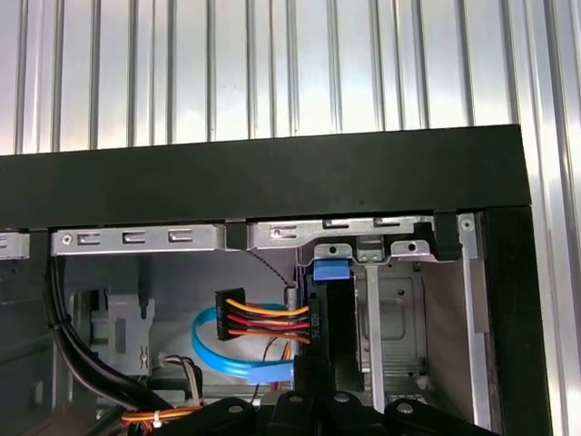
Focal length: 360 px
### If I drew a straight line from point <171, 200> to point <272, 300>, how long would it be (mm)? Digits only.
187

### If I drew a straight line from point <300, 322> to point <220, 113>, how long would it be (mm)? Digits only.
247

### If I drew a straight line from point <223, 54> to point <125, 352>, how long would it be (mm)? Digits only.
284

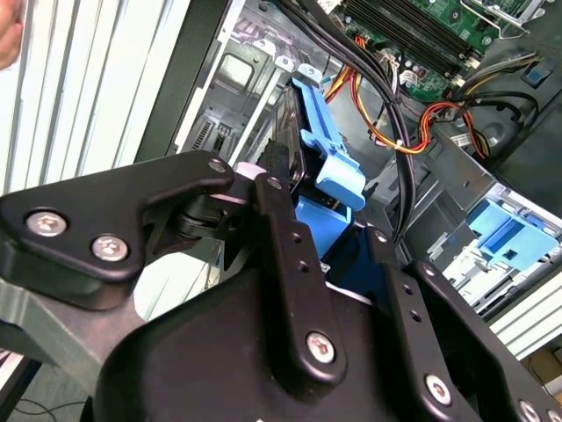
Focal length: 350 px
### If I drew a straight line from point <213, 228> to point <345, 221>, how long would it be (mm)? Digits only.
52

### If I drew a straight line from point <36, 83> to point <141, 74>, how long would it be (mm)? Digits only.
123

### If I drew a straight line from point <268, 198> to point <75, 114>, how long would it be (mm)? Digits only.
404

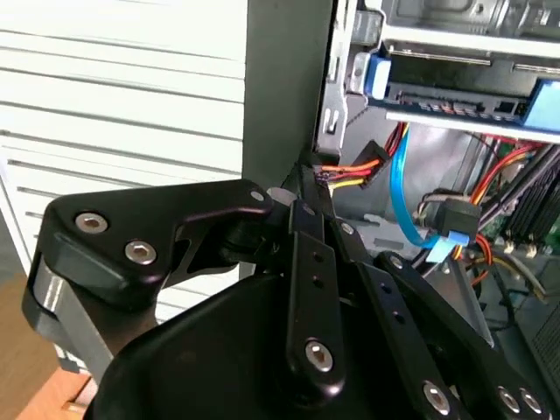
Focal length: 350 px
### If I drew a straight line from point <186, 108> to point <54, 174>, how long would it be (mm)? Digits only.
216

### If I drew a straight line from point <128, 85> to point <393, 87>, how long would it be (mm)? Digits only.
298

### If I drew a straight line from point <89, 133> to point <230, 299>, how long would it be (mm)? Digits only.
400

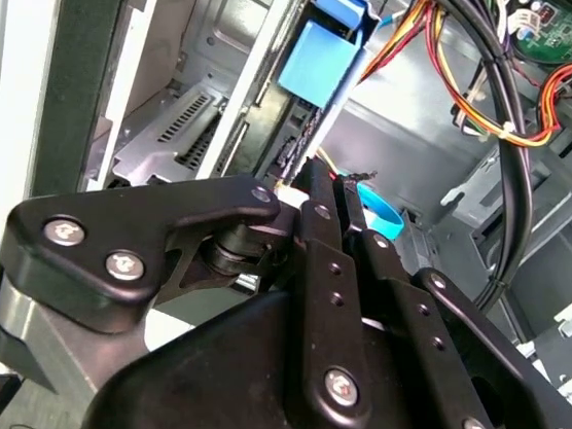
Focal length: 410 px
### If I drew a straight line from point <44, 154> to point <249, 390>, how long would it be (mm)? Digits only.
149

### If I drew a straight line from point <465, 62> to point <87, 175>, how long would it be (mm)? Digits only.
261

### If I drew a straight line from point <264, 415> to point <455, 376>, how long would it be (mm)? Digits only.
38

